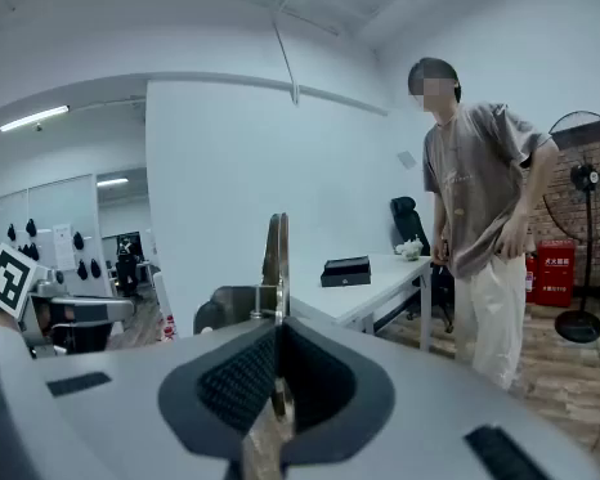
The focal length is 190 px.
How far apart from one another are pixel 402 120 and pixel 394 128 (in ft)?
0.421

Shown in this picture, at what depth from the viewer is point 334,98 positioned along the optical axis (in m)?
1.517

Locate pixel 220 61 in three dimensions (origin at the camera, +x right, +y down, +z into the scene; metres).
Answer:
(-0.527, -1.236, 0.961)

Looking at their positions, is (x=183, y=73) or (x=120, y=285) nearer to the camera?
(x=183, y=73)

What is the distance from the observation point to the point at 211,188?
101.8 cm

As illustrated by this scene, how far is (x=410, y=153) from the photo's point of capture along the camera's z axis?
1.901 metres

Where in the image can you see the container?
[345,273]

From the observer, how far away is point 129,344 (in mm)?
1734

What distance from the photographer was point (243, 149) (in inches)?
43.95

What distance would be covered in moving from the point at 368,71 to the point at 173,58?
2.097 metres

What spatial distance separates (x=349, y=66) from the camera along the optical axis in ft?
5.294

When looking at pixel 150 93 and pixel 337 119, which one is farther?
pixel 337 119

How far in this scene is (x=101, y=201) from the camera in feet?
9.410

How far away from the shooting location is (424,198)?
80.85 inches

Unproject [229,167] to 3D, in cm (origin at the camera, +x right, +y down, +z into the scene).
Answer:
(-42.0, -43.3, 107.2)

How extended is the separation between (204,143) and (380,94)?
2.075 meters

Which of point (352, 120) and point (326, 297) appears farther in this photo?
point (352, 120)

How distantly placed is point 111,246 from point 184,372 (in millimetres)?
4966
